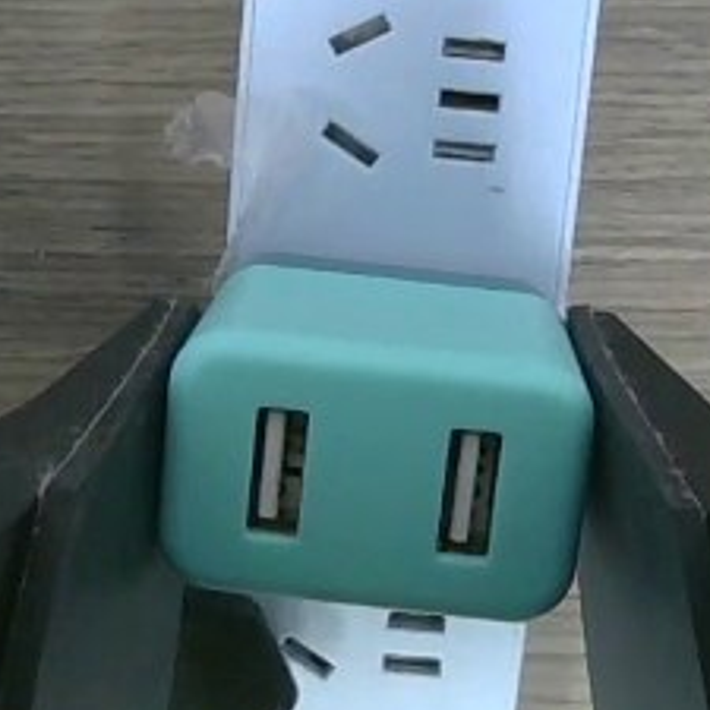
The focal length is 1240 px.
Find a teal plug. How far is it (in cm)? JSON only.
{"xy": [377, 468], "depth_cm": 11.5}
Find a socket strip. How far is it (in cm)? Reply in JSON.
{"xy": [418, 26], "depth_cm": 15.2}
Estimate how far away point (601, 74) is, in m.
0.18
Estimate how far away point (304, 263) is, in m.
0.15
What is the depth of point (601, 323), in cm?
13.8
